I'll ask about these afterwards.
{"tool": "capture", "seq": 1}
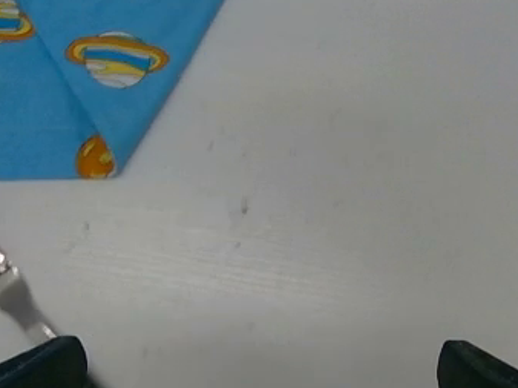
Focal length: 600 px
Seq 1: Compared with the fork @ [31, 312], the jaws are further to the right in the image.
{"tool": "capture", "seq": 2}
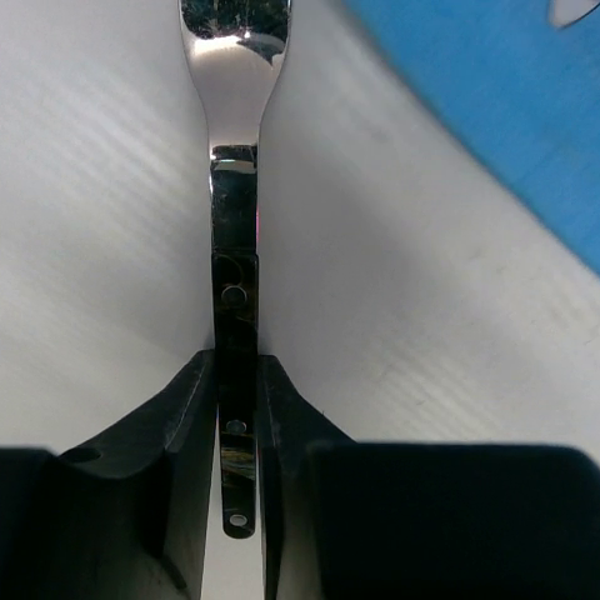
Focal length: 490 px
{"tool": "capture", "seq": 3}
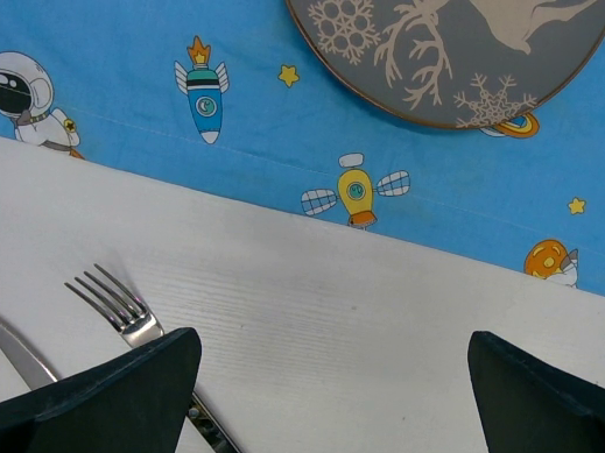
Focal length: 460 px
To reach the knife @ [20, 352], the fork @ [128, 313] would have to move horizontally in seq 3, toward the left.
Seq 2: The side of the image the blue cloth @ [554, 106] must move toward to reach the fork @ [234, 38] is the left.
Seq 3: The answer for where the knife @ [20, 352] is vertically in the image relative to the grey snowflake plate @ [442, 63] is down.
